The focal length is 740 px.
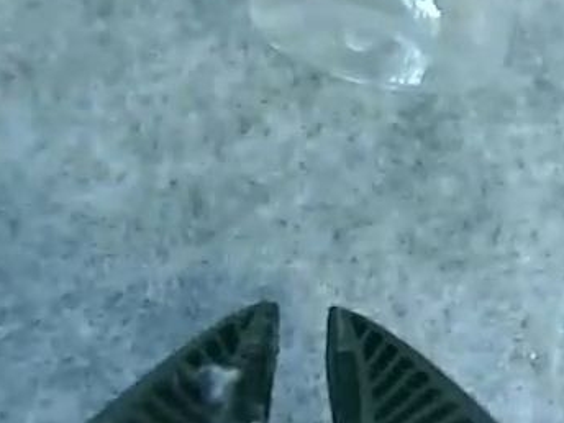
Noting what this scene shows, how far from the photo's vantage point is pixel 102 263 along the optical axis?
0.445 feet

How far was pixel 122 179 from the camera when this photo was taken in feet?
0.45

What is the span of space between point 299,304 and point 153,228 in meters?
0.03

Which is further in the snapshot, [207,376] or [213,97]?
[213,97]

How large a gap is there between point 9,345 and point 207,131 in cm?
5.0

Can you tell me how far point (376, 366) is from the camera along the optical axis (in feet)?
0.36

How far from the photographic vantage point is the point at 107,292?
0.14 m

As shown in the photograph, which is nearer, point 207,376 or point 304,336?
point 207,376

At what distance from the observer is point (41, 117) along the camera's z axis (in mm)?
138

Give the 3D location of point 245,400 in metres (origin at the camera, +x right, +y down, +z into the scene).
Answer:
(-0.005, 0.027, 0.108)

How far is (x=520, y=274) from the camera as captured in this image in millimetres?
136

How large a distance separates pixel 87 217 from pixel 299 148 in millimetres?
40

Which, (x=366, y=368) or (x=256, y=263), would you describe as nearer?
(x=366, y=368)

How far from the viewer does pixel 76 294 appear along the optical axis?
0.14 metres

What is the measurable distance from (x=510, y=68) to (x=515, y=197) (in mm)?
25

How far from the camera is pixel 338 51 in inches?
5.49

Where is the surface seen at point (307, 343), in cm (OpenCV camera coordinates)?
(0.5, 2.4, 13.5)

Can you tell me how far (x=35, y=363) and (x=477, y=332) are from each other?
0.08 meters

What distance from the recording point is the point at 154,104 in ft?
0.45

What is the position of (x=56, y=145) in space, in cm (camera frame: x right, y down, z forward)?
(-4.0, -1.2, 13.7)

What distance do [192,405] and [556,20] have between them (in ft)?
0.33
